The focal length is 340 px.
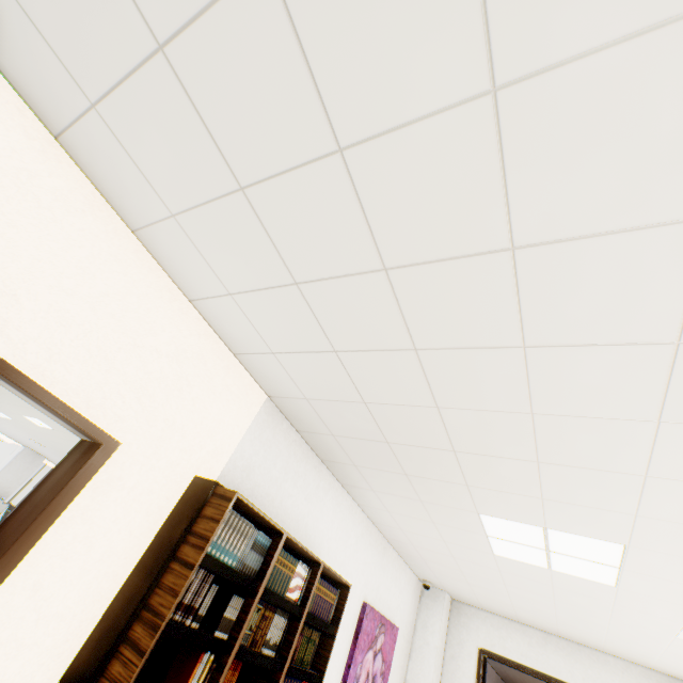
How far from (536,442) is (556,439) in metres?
0.11

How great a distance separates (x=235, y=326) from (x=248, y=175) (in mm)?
1065

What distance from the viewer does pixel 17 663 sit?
148 centimetres

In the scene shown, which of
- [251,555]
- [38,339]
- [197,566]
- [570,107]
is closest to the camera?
[570,107]

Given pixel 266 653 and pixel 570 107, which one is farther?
pixel 266 653

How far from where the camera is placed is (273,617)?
2.32 meters

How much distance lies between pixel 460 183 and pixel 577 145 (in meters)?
0.32

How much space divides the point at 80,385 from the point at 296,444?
1.80 meters

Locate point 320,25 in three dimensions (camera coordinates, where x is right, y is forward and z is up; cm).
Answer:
(-6, 98, 91)

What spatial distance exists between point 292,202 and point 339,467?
2.67 m

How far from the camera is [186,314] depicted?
7.27 ft

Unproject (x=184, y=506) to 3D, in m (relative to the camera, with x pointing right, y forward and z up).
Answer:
(-0.95, 2.06, -1.00)

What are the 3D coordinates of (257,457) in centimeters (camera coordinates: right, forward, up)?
(-66, 270, -91)

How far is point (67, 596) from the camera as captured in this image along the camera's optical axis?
1.63 m

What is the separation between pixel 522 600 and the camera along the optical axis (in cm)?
431

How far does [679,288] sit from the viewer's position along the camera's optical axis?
3.70 ft

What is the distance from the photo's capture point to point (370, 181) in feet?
4.09

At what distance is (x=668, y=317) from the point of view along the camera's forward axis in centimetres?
121

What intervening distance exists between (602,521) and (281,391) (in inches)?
94.9

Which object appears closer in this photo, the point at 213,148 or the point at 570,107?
the point at 570,107

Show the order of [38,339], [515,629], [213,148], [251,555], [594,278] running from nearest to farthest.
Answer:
[594,278] → [213,148] → [38,339] → [251,555] → [515,629]

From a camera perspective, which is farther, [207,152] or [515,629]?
[515,629]

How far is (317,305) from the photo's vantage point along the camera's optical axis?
1820 millimetres
